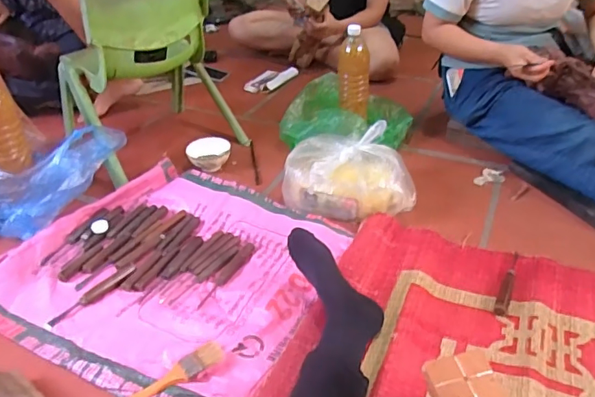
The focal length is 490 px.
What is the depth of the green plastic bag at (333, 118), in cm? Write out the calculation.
Opposite edges: (281, 118), (413, 119)
Real span ≈ 35.8 cm
Span in the image = √((413 − 281)² + (119 − 118)²) = 132 px
Distance from the camera = focal length × real span ÷ span in the image = 490 × 35.8 ÷ 132 = 132.9 cm
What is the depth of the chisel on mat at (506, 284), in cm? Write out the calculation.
Opposite edges: (516, 252), (498, 316)
Real span ≈ 12.2 cm
Span in the image = √((516 − 498)² + (316 − 252)²) = 66 px
Distance from the camera = focal length × real span ÷ span in the image = 490 × 12.2 ÷ 66 = 90.6 cm
